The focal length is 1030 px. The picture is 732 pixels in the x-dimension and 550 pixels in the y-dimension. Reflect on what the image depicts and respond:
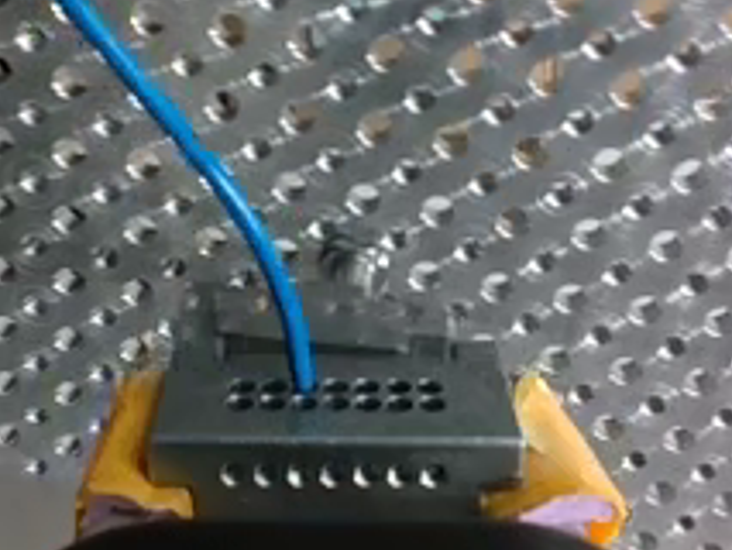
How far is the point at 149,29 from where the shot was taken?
0.851 ft

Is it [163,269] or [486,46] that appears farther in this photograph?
[163,269]

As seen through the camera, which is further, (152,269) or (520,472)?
(152,269)

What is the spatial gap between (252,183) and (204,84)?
3.0 cm

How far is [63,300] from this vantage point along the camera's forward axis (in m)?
0.298

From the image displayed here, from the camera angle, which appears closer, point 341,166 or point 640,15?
point 640,15

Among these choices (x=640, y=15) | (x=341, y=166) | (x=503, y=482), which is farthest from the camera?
(x=341, y=166)

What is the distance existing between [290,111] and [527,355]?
0.317 ft

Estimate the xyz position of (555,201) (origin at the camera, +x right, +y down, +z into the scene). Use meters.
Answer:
(0.049, -0.019, 0.274)

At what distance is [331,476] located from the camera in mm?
114

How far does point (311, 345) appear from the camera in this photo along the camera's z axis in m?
0.126

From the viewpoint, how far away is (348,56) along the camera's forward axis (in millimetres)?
258

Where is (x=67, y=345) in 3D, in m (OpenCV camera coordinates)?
(-0.090, 0.021, 0.307)

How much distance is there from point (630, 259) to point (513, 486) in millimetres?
175

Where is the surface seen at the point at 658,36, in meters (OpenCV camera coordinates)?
(0.069, -0.057, 0.250)

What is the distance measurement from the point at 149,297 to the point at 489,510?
0.197 meters

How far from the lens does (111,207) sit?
282mm

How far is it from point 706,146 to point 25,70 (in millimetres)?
174

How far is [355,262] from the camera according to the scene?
0.910 ft

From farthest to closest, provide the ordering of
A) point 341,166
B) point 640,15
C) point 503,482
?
point 341,166 > point 640,15 > point 503,482

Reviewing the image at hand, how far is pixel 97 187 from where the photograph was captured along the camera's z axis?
28.2 centimetres

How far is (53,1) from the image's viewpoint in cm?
25.6
